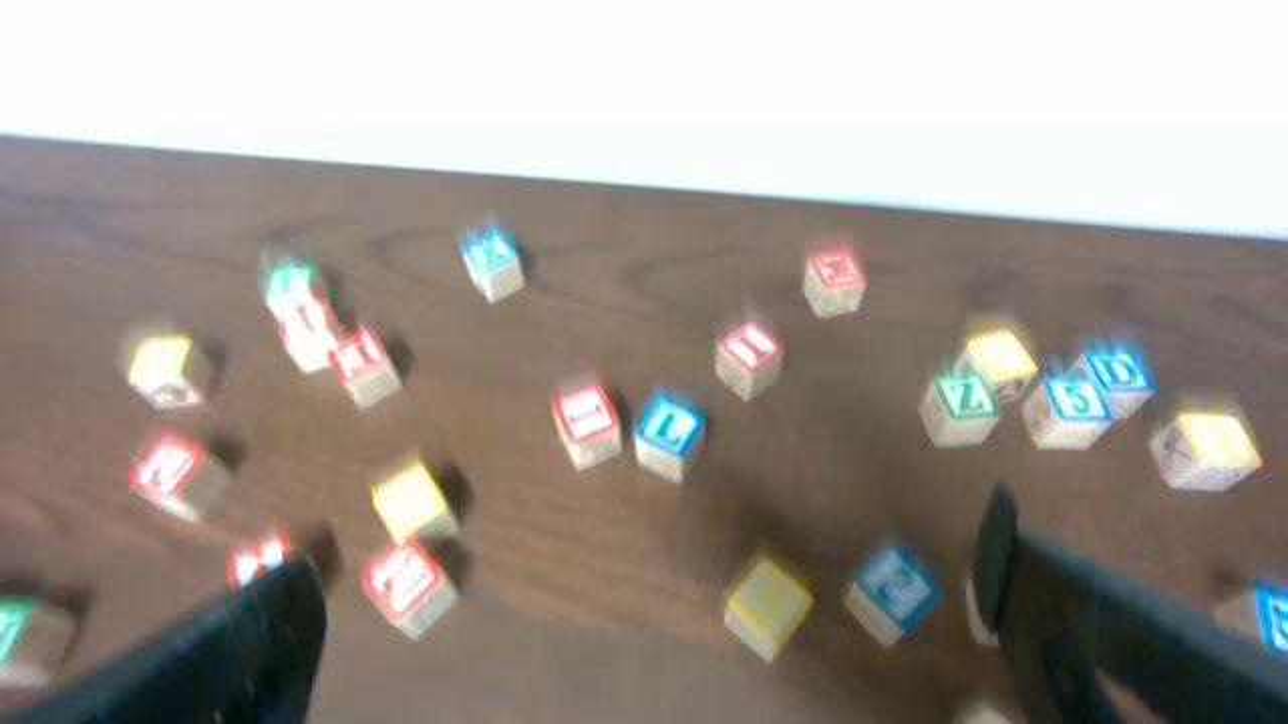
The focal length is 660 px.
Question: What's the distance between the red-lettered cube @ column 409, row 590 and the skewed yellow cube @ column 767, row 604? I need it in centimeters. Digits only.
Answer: 17.2

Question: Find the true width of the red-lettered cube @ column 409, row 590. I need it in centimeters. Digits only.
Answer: 4.4

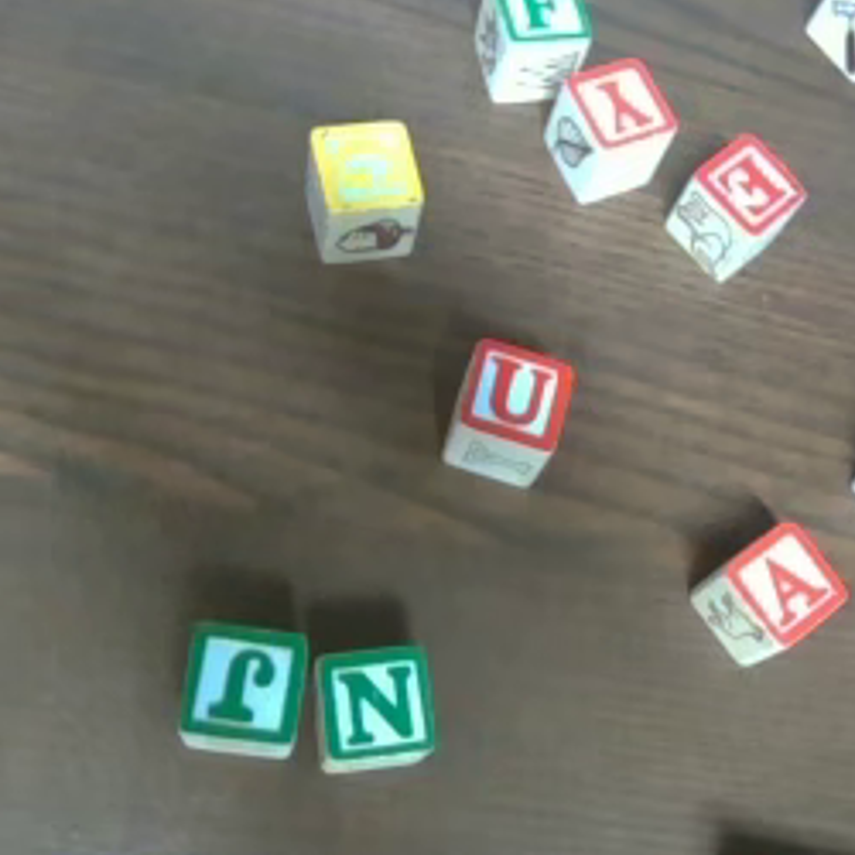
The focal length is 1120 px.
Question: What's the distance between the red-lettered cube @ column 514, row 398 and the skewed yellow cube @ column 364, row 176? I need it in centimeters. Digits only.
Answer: 8.4

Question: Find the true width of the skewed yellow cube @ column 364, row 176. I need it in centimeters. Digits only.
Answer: 3.4

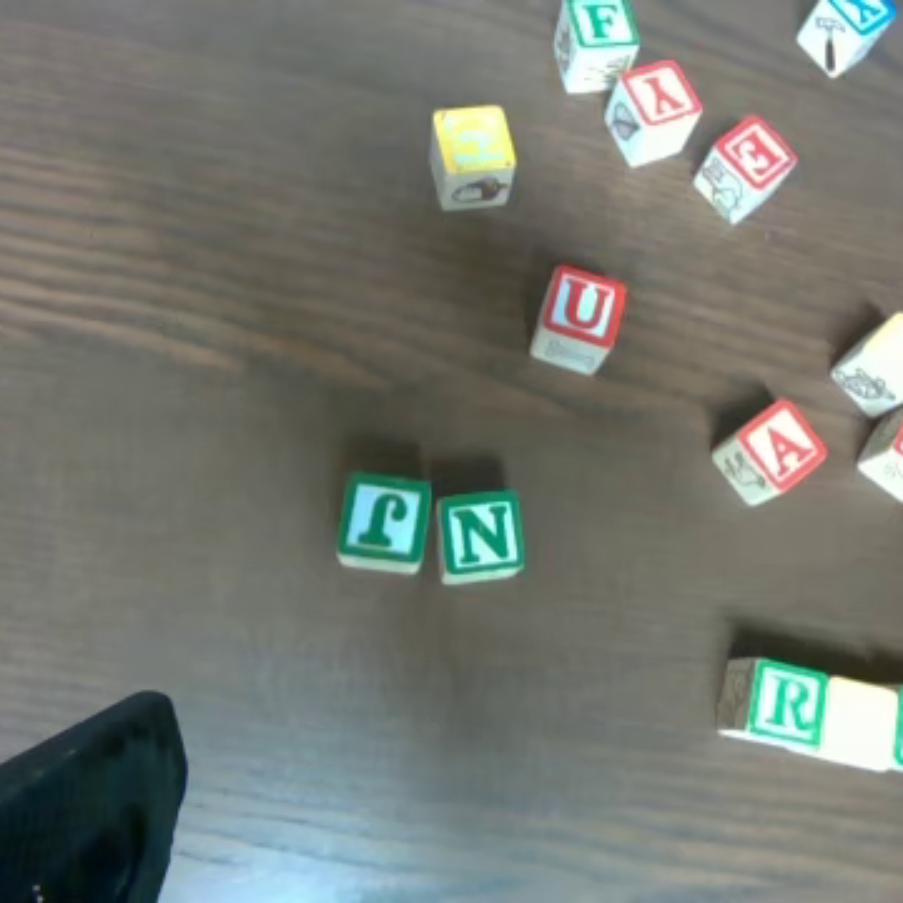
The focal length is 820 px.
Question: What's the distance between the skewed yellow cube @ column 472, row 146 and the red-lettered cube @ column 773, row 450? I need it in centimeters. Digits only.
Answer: 17.7

